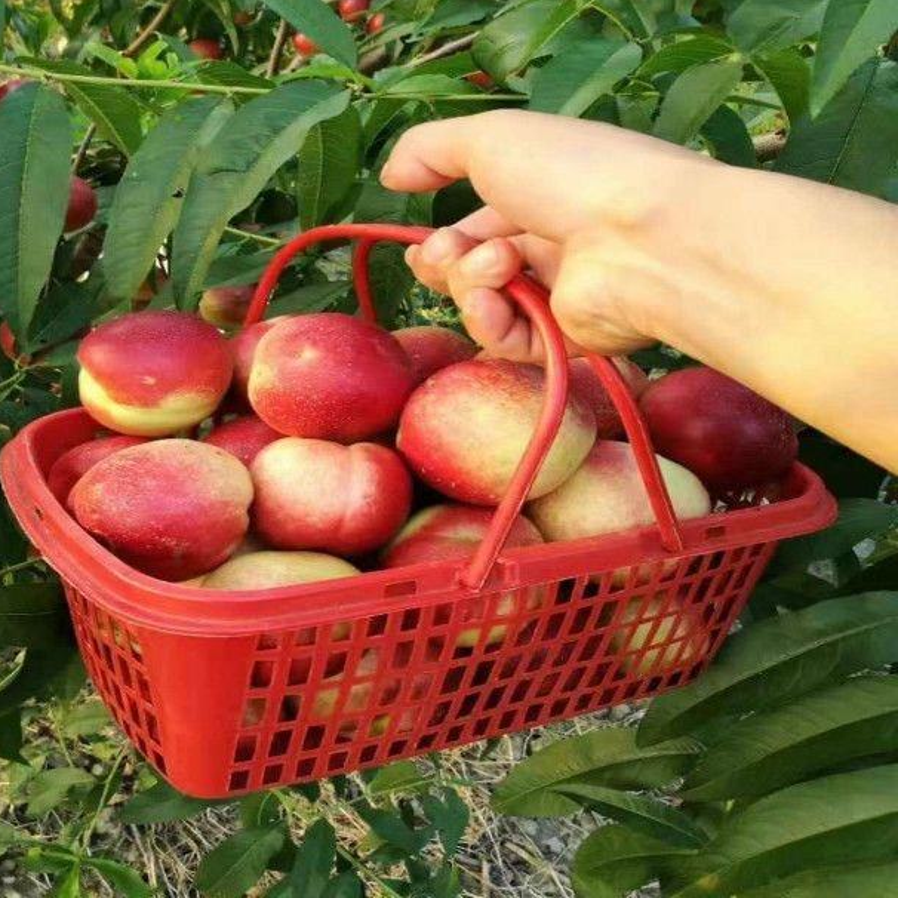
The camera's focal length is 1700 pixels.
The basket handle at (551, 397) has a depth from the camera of 0.555 metres.
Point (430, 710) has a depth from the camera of 0.577 metres.
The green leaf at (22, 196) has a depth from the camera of 0.641 metres.
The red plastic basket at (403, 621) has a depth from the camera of 0.586 metres.
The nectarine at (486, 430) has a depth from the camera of 0.608 metres.
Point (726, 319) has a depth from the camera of 0.491 metres.
